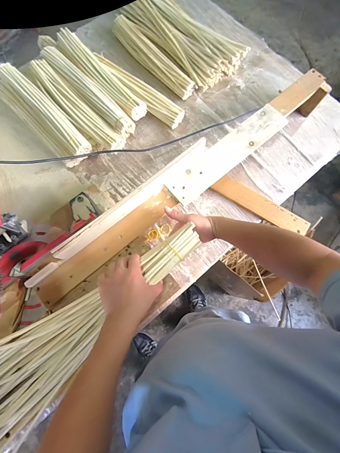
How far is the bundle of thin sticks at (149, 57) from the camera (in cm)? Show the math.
Opposite edges: (113, 21), (190, 95)
Actual size ≈ 37.3 cm
Apparent size = √((190 - 113)² + (95 - 21)²) = 107 px
Focal length ≈ 220 px
Distance from the camera = focal length × actual size / apparent size = 220 × 37.3 / 107 = 76.7 cm
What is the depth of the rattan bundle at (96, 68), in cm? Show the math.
Opposite edges: (57, 32), (143, 117)
Actual size ≈ 37.8 cm
Apparent size = √((143 - 57)² + (117 - 32)²) = 121 px
Distance from the camera = focal length × actual size / apparent size = 220 × 37.8 / 121 = 68.7 cm
